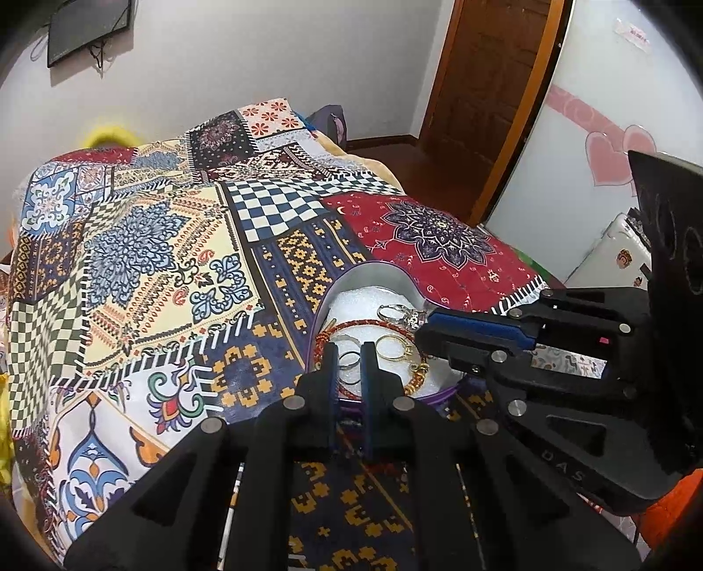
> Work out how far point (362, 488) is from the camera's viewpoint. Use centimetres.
12 cm
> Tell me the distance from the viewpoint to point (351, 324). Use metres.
0.16 m
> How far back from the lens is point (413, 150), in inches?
75 in
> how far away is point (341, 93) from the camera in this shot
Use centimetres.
131 cm
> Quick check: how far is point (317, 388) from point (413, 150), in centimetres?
219 cm
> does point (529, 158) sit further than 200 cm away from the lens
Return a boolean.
False
